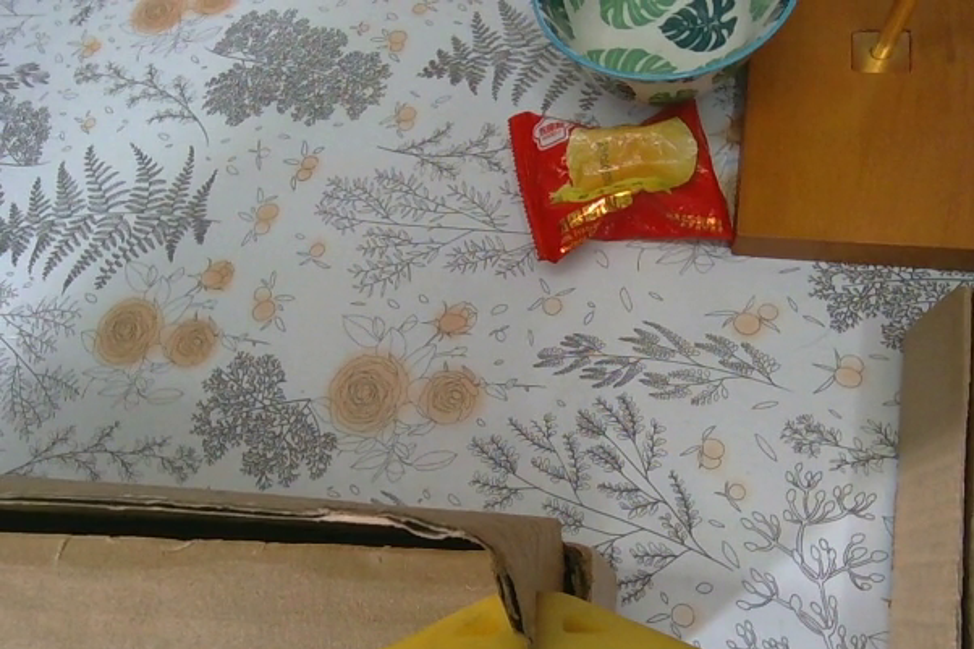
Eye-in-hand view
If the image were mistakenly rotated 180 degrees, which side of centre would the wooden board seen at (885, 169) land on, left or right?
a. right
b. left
b.
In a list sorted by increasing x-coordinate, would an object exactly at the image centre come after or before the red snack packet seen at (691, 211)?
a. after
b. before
b.
